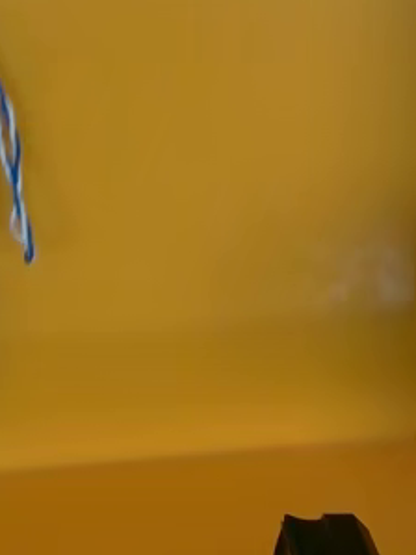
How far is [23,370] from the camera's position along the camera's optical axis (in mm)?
216

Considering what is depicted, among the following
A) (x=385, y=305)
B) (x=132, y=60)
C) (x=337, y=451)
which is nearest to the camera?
(x=132, y=60)

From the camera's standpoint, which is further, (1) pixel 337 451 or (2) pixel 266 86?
(1) pixel 337 451

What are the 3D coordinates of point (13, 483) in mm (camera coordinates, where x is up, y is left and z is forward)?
(-64, 60, 232)

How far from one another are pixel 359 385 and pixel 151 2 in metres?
0.133

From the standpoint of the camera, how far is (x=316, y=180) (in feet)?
0.659

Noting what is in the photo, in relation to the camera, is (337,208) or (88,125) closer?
(88,125)

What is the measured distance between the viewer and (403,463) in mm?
242

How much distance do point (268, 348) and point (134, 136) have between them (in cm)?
7.7

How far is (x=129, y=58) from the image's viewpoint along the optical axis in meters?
0.177

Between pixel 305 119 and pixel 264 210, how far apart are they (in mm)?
27

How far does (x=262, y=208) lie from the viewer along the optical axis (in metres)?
0.202

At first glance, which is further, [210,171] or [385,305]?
[385,305]

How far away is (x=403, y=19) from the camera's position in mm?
183

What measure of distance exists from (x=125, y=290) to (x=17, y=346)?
0.117ft

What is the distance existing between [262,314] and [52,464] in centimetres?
8.1

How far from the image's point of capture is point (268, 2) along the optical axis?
176 mm

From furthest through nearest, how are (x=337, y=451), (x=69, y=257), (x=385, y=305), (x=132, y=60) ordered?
(x=337, y=451) > (x=385, y=305) > (x=69, y=257) > (x=132, y=60)

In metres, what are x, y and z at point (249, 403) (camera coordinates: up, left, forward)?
(-0.038, -0.012, 0.234)

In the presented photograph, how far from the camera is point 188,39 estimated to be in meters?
0.177

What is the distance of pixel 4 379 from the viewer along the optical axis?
0.711ft

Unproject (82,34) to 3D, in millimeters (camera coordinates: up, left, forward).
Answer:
(59, 30, 172)

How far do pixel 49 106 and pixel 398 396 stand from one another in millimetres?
141
